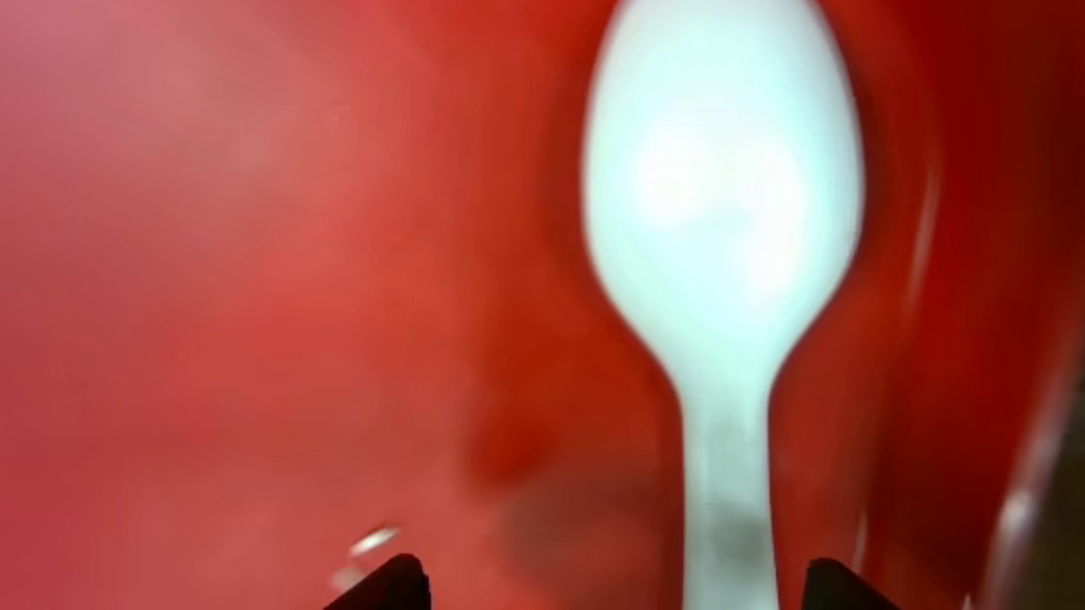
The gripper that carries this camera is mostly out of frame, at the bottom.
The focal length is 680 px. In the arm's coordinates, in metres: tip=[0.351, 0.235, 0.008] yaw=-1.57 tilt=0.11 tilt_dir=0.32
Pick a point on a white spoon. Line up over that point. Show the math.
White spoon: pixel (720, 154)
Spot straight below the gripper: (616, 523)
Error right in the picture ≈ 0.013 m
Error up in the picture ≈ 0.058 m
Picture right, in the arm's axes = (cos(yaw), sin(yaw)) = (cos(-1.57), sin(-1.57)) = (0.001, -1.000)
Picture up, in the arm's axes = (-sin(yaw), cos(yaw)) = (1.000, 0.001)
Move = error right × picture right + error up × picture up = 0.013 × (0.001, -1.000) + 0.058 × (1.000, 0.001) = (0.058, -0.013) m
New position = tip + move = (0.351, 0.235) + (0.058, -0.013) = (0.409, 0.222) m
Length of the move = √(0.058² + (-0.013)²) = 0.059 m
Lined up already (within 0.02 m)? 0.059 ≥ 0.02, so no
